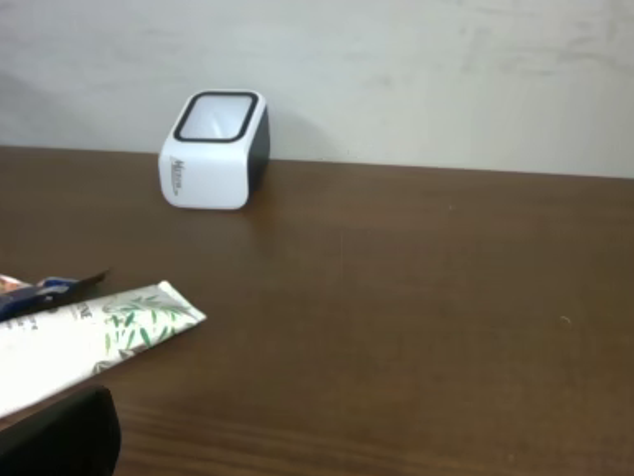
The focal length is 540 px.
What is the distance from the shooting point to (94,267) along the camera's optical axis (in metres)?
0.472

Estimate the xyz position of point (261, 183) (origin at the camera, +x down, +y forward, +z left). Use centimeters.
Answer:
(-6.0, 59.9, 5.9)

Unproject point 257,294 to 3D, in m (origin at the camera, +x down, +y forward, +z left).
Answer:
(0.043, 0.422, 0.044)

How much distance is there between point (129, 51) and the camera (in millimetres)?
638

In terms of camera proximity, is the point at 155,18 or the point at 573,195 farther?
the point at 155,18

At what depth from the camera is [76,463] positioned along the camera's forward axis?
0.090 metres

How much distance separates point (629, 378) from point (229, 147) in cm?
39.0

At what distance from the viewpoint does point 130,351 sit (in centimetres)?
35.4

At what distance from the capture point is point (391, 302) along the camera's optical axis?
1.317 feet

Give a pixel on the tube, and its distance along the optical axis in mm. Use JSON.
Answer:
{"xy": [7, 364], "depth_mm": 328}

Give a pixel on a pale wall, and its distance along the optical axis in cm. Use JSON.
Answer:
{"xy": [519, 42], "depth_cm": 52.2}

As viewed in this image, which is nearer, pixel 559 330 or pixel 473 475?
pixel 473 475

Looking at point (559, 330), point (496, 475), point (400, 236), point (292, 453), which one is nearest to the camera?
point (496, 475)

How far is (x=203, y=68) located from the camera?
0.625 meters

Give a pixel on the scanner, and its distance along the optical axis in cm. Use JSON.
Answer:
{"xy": [214, 150], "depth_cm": 52.4}

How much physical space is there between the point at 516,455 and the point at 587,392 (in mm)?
69

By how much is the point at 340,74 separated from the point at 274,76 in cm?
7.6

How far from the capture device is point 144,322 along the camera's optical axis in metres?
0.357

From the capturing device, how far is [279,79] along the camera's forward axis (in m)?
0.609

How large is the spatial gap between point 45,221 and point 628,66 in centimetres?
60.1
